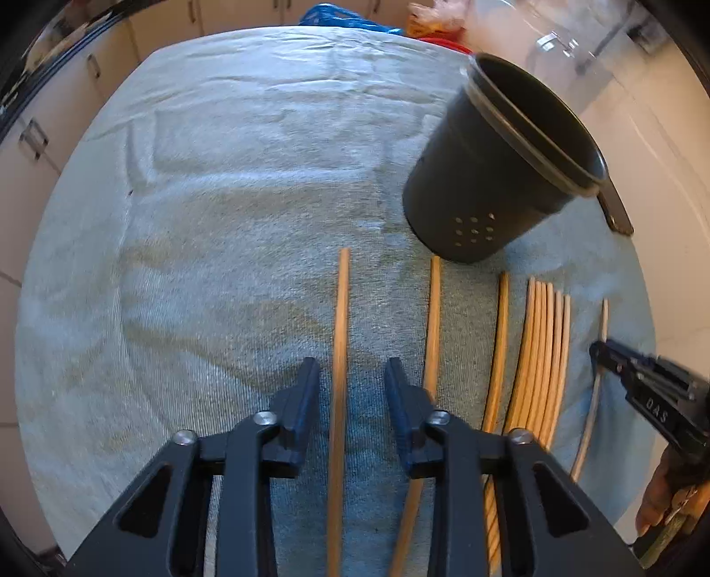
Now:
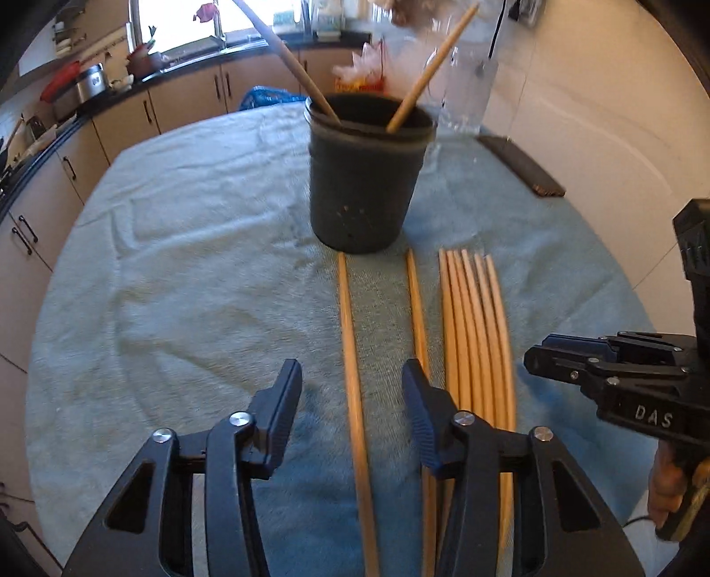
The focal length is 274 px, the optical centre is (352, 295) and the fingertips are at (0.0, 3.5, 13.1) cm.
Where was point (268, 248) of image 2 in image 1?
[345, 225]
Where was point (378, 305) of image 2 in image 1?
[465, 335]
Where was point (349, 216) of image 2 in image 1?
[471, 227]
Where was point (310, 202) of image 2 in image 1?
[411, 175]
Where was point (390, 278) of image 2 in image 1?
[480, 303]
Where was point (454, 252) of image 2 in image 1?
[542, 284]
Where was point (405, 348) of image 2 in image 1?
[479, 393]
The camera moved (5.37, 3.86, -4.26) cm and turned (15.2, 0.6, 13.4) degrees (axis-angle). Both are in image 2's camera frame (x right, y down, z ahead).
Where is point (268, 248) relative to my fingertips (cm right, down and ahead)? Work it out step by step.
In image 1: (345, 225)
Lens distortion: small
Corrected for the turn = (345, 225) rotated by (-15.2, -0.6, -13.4) degrees = (335, 302)
Disparity in x = 335 - 268 = 67 px
Pixels from centre = 335 - 352 = -17 px
Depth = (focal length * move right - pixels from centre * move ahead) / disparity = (274 * 5.37 - (-17) * (-4.26)) / 67 = (1471.38 - 72.42) / 67 = 1398.96 / 67 = 20.9 cm
Right of the camera ≈ -6.7 cm
Down from the camera ≈ -3.8 cm
From the fingertips = (right, down, depth) - fingertips = (-6.7, -3.8, 20.9) - (0.0, 3.5, 13.1) = (-6.7, -7.3, 7.8) cm
Would the fingertips close on that exact spot? no
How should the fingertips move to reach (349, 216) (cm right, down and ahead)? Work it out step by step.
In image 1: (471, 227)
Lens distortion: small
Corrected for the turn = (471, 227) rotated by (-15.2, -0.6, -13.4) degrees = (453, 277)
Disparity in x = 453 - 349 = 104 px
Pixels from centre = 453 - 352 = 101 px
Depth = (focal length * move right - pixels from centre * move ahead) / disparity = (274 * 5.37 - 101 * (-4.26)) / 104 = (1471.38 - (-430.26)) / 104 = 1901.64 / 104 = 18.3 cm
Right of the camera = (x - centre x) * depth / focal length = (349 - 352) * 18.3 / 274 = -0.2 cm
Down from the camera = (y - centre y) * depth / focal length = (216 - 295) * 18.3 / 274 = -5.3 cm
From the fingertips = (right, down, depth) - fingertips = (-0.2, -5.3, 18.3) - (0.0, 3.5, 13.1) = (-0.2, -8.8, 5.2) cm
Would the fingertips close on that exact spot? no
